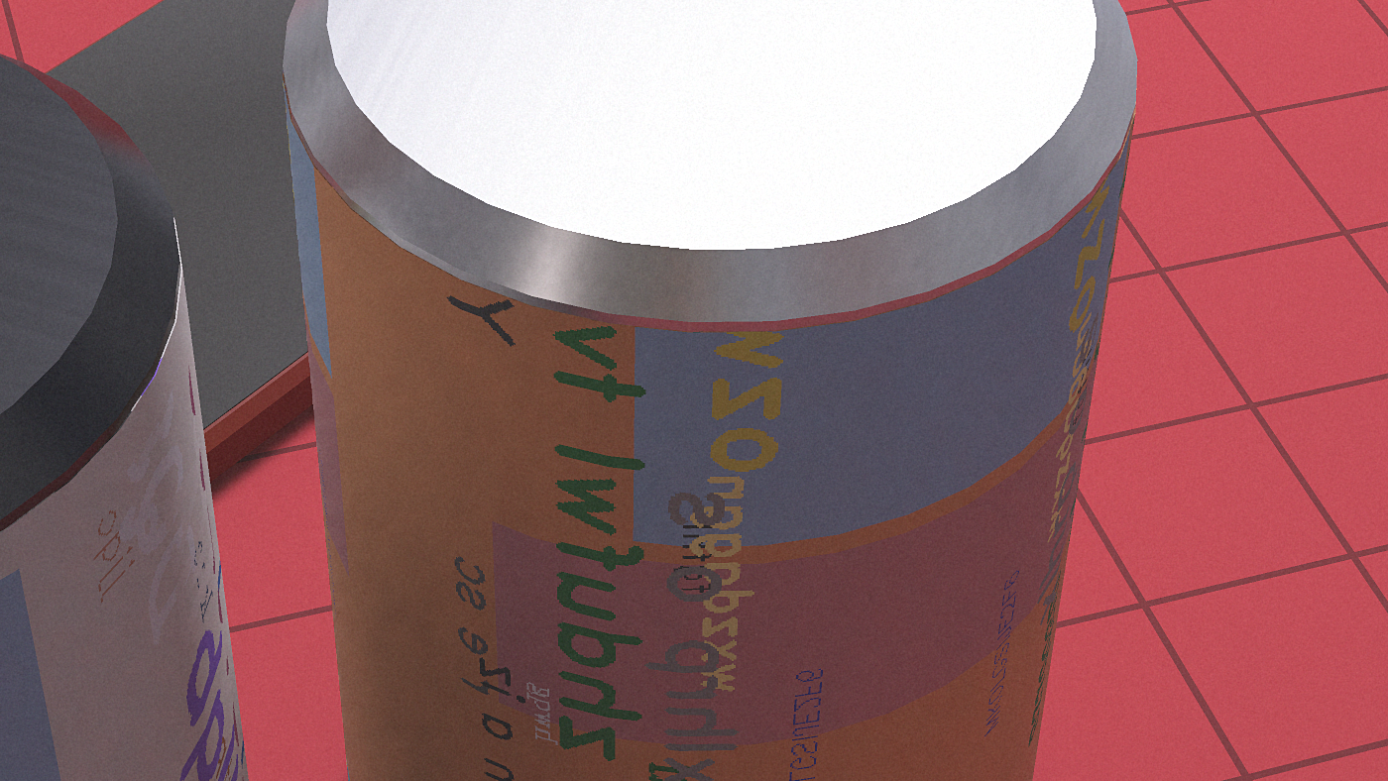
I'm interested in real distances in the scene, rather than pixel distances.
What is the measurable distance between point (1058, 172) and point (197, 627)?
7.8 centimetres

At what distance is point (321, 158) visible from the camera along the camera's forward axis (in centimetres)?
24.1

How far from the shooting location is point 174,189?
392 mm

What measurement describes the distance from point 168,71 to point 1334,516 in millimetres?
172

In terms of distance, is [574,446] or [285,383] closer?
[574,446]

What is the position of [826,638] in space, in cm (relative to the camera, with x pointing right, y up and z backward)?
(1.2, -2.2, -25.4)

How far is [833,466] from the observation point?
0.240 meters

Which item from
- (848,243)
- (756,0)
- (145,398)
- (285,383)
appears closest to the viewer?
(145,398)

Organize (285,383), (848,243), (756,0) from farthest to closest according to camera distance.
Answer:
(285,383), (756,0), (848,243)

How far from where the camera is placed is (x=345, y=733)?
0.306 metres

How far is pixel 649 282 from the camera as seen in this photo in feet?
0.747

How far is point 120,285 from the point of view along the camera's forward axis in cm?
20.6

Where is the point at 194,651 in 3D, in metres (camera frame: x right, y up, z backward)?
(-0.038, -0.020, -0.225)

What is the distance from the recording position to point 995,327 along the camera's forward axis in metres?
0.239

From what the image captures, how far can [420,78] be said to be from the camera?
243 mm

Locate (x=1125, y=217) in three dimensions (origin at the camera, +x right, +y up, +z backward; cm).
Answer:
(6.0, 2.4, -40.5)

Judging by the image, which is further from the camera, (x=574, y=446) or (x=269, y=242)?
(x=269, y=242)

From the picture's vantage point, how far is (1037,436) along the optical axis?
25.5cm

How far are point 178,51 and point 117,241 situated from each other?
8.36 inches

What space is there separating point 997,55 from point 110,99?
0.192 meters

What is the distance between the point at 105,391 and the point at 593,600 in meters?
0.062

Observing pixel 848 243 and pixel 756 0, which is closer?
pixel 848 243

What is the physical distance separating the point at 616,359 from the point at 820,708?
46mm
